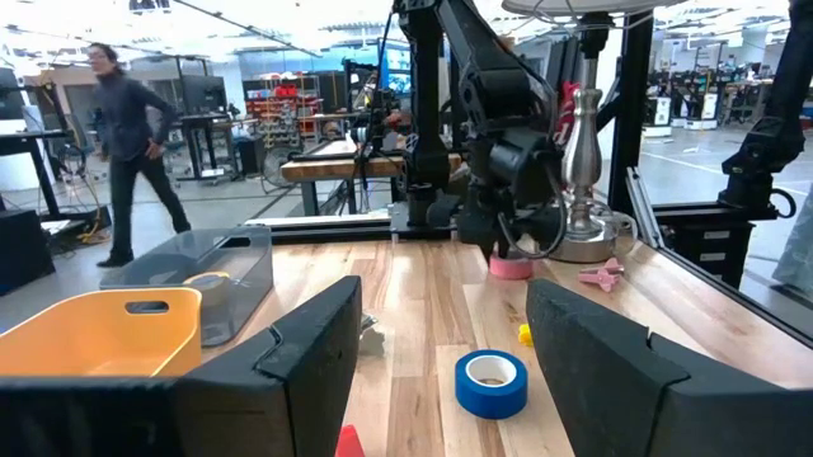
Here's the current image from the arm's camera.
The grey bin near [216, 249] and the orange bin near [111, 331]: which one is nearer to the camera?
It's the orange bin.
Is the blue tape roll small enough across to fit a 0.1 m opening? Yes or no?
yes
Estimate how far the blue tape roll near [489, 372] lies from the orange bin near [111, 331] in the physical scene. Report lengths in meters. Roughly is fine.
Just about 0.40 m.
